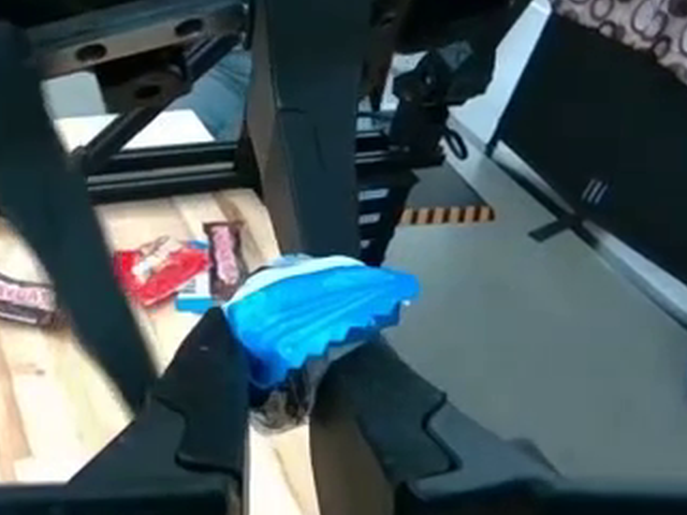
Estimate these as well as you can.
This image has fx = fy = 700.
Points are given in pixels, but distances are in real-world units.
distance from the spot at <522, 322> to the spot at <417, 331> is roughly 1.2 feet
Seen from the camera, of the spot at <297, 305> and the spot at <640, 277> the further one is the spot at <640, 277>.
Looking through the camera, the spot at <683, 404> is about 6.8 feet away.
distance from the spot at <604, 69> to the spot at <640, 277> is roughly 2.3 feet
